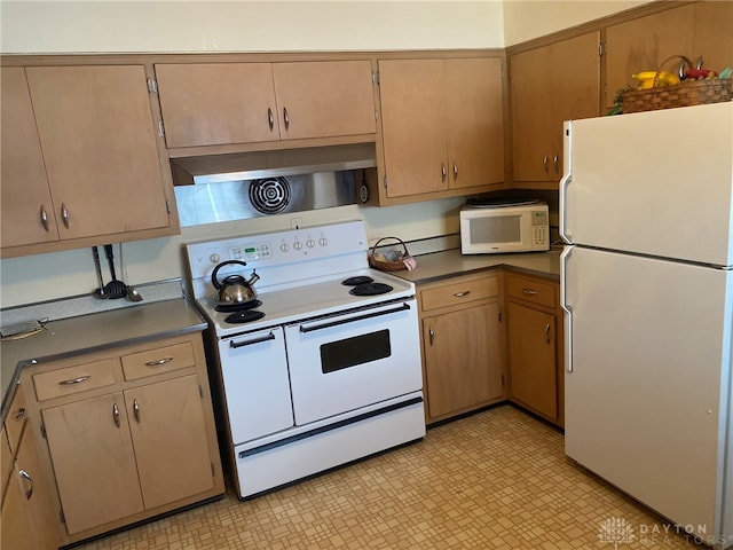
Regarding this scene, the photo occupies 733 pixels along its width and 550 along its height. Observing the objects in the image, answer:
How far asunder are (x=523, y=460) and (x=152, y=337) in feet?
6.25

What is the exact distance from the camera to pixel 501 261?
10.3ft

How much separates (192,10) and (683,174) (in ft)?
7.38

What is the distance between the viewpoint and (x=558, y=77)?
2.95 meters

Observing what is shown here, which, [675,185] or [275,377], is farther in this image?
[275,377]

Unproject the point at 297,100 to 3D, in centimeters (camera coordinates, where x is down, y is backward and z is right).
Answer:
(-90, -277, -36)

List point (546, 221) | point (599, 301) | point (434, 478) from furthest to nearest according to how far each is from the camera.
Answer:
point (546, 221), point (434, 478), point (599, 301)

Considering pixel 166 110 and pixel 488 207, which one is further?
pixel 488 207

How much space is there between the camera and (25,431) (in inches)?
80.2

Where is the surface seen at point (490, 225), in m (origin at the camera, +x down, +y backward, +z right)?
(-0.30, -3.29, 0.76)

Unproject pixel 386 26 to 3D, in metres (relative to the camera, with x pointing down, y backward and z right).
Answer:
(-1.38, -2.99, 0.11)

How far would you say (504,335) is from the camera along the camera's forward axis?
3.19 m

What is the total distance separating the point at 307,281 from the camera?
3090mm

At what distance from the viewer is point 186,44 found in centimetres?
257

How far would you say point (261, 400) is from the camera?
2.52 m

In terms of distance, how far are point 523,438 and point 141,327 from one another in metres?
2.06

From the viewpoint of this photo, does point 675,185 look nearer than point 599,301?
Yes

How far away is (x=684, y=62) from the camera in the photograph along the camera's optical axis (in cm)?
233

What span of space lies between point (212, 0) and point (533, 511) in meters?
2.81

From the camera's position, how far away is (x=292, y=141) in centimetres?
279

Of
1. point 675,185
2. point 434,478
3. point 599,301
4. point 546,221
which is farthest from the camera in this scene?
point 546,221

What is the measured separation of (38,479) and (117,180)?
1.30 meters

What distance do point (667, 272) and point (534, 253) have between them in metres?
1.30
